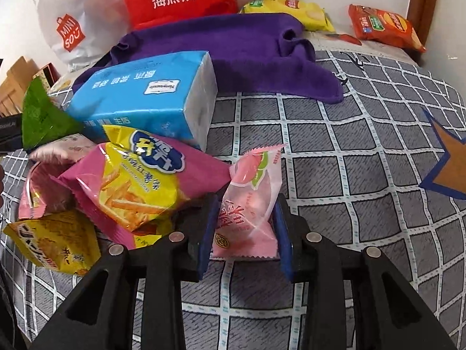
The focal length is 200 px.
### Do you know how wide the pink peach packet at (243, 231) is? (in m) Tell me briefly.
Measured across, the pink peach packet at (243, 231) comes to 0.029 meters.

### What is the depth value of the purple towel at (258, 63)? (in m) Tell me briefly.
The distance from the camera to the purple towel at (258, 63) is 0.190 meters.

